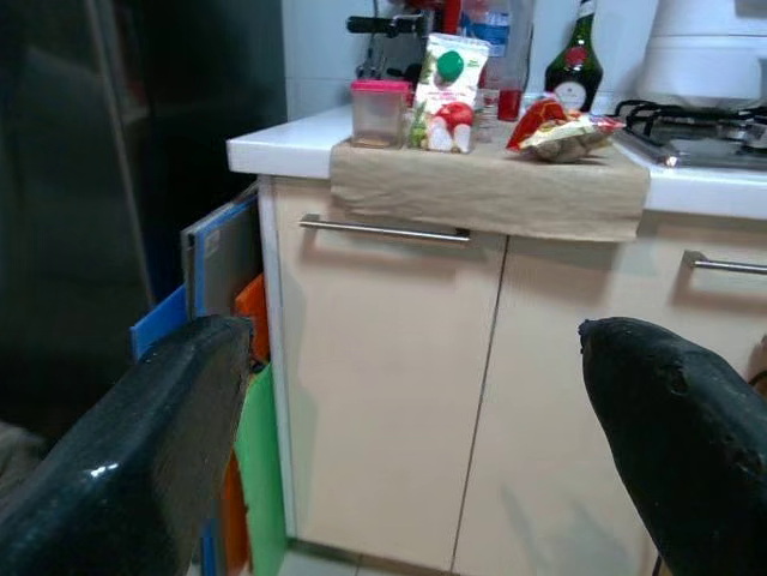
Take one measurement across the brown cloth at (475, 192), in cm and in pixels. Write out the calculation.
True span ≈ 33.8 cm
Opposite edges: (331, 192), (647, 192)
Span in the image = 647 - 331 = 316 px
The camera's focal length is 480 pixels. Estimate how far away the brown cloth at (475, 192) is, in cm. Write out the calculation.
Distance from the camera = focal length * true span / span in the image = 480 * 33.8 / 316 = 51.3 cm
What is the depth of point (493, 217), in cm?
53.3
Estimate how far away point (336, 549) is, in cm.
93.3
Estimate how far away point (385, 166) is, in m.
0.544
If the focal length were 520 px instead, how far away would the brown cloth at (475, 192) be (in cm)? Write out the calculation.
Distance from the camera = focal length * true span / span in the image = 520 * 33.8 / 316 = 55.6 cm
